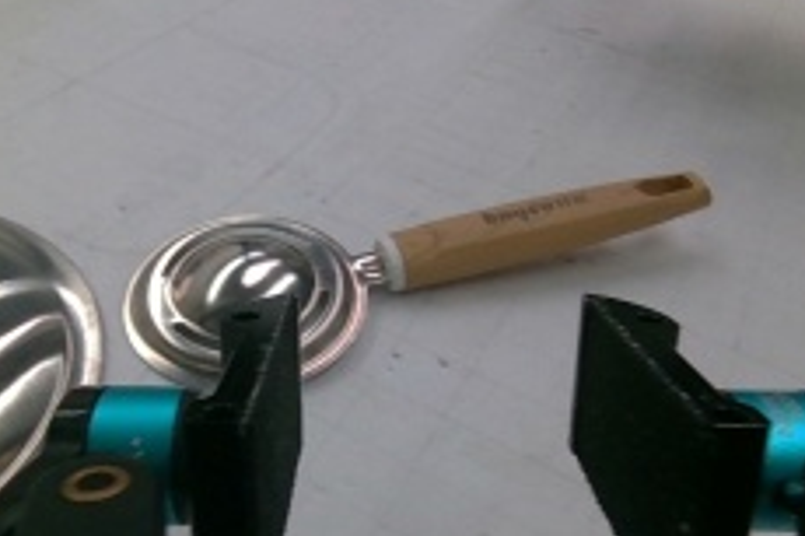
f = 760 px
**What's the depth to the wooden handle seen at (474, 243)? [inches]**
10

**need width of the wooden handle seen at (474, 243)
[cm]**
2

